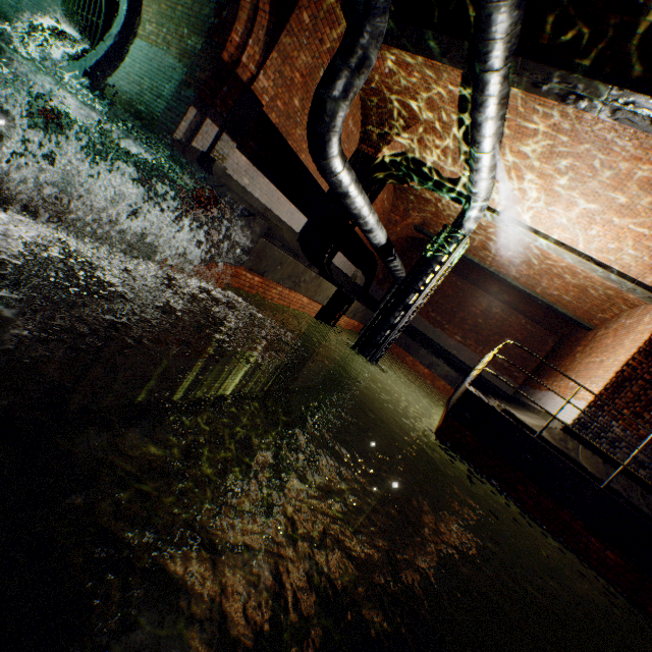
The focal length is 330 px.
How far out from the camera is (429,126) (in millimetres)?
8414

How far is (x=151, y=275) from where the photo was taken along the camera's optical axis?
5.17 metres

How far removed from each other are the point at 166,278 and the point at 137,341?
1316 mm

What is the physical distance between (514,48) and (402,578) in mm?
9540

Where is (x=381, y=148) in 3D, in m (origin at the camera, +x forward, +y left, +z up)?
(9.99, -1.70, 5.45)

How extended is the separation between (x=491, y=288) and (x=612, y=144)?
12.7 metres

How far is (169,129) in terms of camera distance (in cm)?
642

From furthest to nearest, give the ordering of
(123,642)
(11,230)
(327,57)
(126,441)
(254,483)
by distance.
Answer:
(254,483) → (327,57) → (126,441) → (123,642) → (11,230)

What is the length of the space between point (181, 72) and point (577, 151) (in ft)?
28.0

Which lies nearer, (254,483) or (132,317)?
(132,317)

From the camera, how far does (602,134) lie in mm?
5281

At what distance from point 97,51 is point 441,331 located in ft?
58.7

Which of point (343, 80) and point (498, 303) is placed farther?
point (498, 303)

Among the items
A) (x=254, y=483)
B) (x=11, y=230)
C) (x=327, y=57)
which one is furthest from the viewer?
(x=254, y=483)

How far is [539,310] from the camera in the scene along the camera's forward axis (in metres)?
15.7

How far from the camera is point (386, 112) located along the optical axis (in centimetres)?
904

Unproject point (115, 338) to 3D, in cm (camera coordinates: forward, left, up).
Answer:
(539, 348, -21)

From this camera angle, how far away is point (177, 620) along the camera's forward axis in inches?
194

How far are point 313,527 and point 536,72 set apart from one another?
9.40 metres

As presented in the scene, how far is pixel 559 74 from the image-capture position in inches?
178

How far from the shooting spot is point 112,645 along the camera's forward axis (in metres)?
4.24

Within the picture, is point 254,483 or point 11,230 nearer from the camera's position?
point 11,230

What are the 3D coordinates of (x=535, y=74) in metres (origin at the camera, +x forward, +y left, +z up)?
(4.76, -3.06, 3.67)
